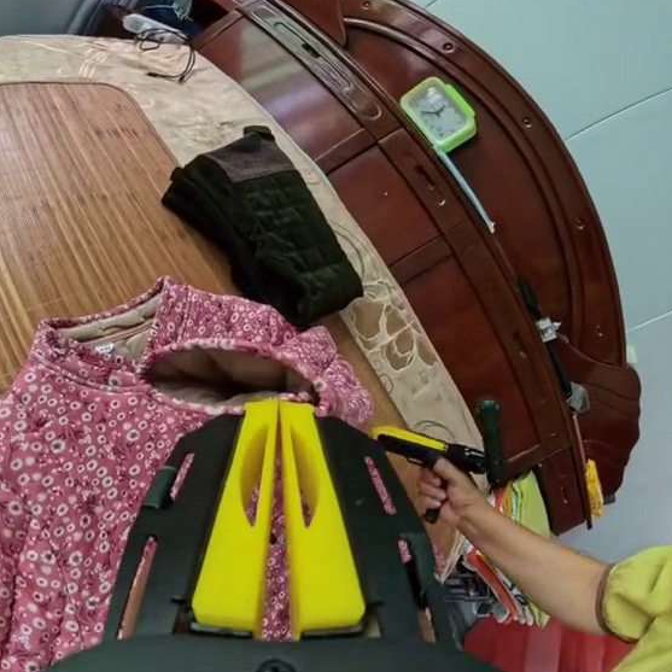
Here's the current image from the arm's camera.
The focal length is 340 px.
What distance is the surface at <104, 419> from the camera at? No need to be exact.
28 centimeters

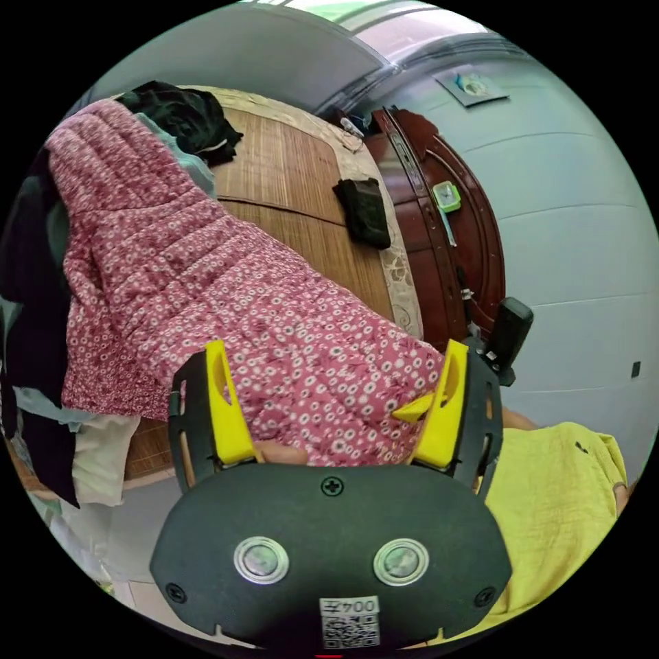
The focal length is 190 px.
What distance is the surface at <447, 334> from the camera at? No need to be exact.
108 centimeters

